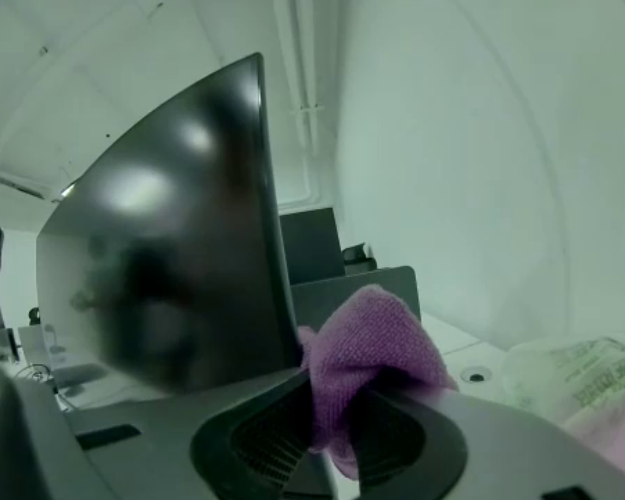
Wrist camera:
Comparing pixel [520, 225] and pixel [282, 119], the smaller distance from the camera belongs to pixel [520, 225].
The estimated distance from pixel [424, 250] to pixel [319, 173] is 296.2 cm.
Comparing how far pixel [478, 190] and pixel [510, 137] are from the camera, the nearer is pixel [510, 137].
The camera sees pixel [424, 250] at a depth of 88.9 cm.
